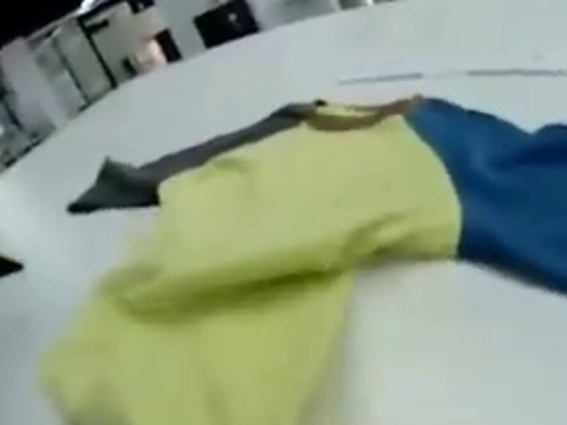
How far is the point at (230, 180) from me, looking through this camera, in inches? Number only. 14.6
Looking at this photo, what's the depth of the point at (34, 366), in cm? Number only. 28.1
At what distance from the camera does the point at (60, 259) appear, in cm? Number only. 42.5
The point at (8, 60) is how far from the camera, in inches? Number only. 187.1
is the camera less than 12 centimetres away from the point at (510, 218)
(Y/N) N
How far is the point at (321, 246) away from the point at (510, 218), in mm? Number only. 112
